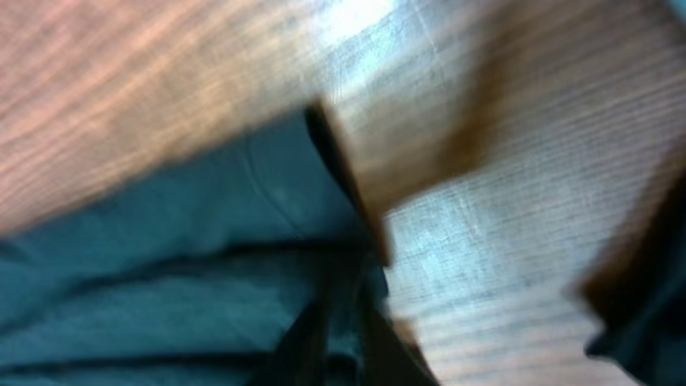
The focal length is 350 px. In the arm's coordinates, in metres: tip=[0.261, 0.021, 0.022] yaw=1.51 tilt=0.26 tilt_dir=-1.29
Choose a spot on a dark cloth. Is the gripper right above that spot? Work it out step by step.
Dark cloth: at (161, 267)
Going straight down, the gripper lands at: (360, 254)
Error right in the picture ≈ -0.087 m
Error up in the picture ≈ -0.025 m
Picture right, in the arm's axes = (cos(yaw), sin(yaw)) = (cos(1.51), sin(1.51)) = (0.061, 0.998)
Picture up, in the arm's axes = (-sin(yaw), cos(yaw)) = (-0.998, 0.061)
Move = error right * picture right + error up * picture up = -0.087 * (0.061, 0.998) + (-0.025) * (-0.998, 0.061) = (0.020, -0.088) m
Goal = tip + move = (0.261, 0.021) + (0.020, -0.088) = (0.281, -0.067) m
Length of the move = sqrt(0.020^2 + (-0.088)^2) = 0.090 m
Lined up (within 0.02 m)? 0.090 >= 0.02, so no
